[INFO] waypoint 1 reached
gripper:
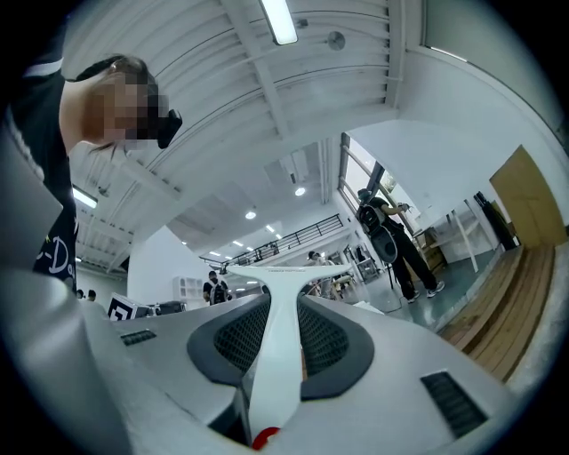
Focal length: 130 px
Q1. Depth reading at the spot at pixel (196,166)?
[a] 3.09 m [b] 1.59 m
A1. b

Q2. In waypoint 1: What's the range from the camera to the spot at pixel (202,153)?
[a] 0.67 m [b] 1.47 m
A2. b

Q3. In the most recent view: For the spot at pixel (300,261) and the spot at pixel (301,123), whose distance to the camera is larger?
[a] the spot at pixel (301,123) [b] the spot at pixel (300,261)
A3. b

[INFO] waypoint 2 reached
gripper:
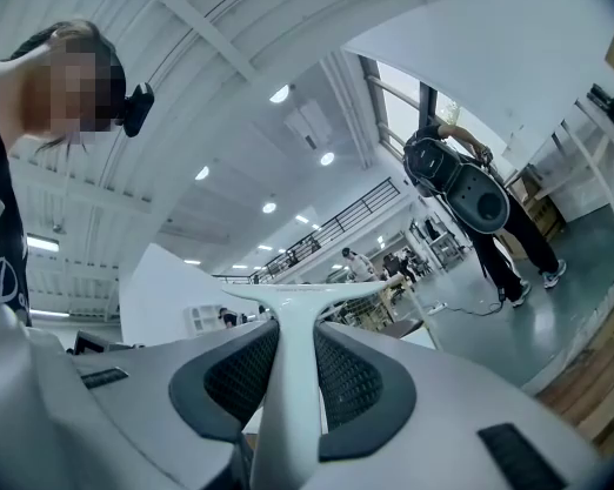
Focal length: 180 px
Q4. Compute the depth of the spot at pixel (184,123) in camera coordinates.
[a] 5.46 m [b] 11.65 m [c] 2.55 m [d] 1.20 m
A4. d

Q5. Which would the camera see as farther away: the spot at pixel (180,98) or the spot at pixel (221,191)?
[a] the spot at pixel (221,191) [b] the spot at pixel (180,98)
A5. a

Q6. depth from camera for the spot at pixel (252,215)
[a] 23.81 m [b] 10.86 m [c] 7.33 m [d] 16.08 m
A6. c

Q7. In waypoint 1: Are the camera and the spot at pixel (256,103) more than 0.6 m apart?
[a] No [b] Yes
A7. b

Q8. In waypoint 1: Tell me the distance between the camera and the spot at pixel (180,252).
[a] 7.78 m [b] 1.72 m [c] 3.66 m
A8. c

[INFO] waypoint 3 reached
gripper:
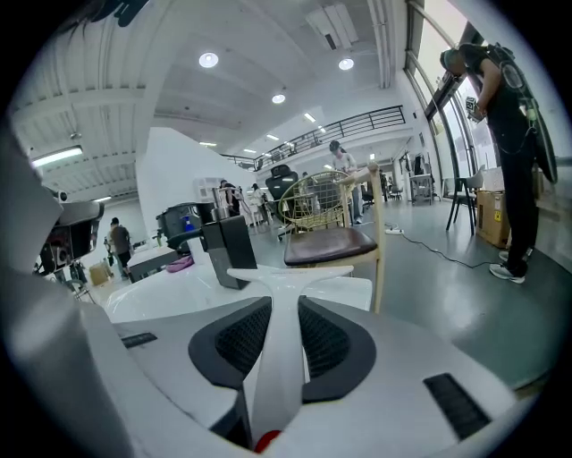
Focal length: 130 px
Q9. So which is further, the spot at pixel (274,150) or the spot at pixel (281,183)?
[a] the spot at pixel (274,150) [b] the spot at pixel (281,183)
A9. a

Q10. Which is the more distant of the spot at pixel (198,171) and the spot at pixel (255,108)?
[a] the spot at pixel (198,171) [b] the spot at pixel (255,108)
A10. b

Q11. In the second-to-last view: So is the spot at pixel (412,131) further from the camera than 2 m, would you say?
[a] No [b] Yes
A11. b

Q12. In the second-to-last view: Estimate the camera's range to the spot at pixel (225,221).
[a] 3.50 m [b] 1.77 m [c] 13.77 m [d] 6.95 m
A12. d

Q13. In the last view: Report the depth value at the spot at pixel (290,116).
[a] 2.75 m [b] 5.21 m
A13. b

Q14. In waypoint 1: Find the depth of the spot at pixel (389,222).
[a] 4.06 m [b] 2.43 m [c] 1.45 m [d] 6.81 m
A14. c

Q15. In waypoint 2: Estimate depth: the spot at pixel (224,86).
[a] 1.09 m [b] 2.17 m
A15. a

